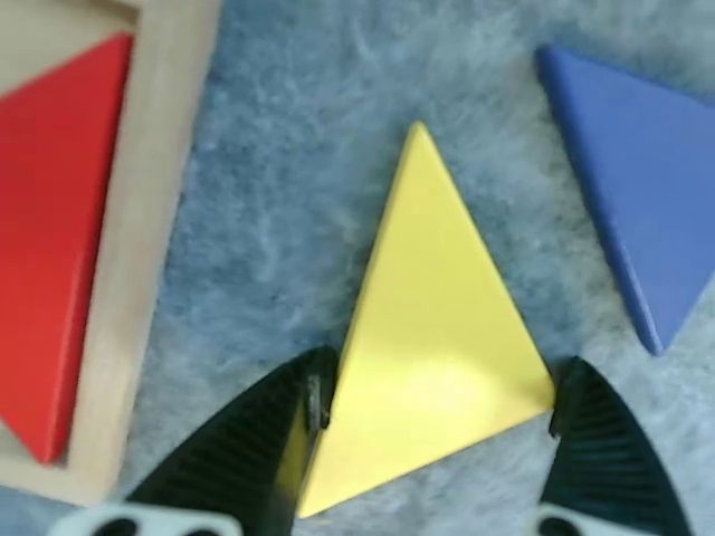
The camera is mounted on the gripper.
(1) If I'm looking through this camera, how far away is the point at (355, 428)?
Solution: Close to 4.3 inches.
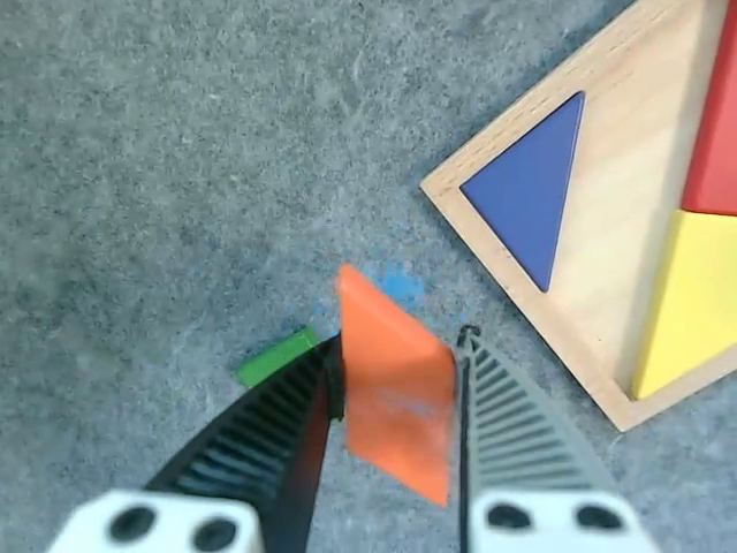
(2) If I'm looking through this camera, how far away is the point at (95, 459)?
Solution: Close to 9.6 inches.
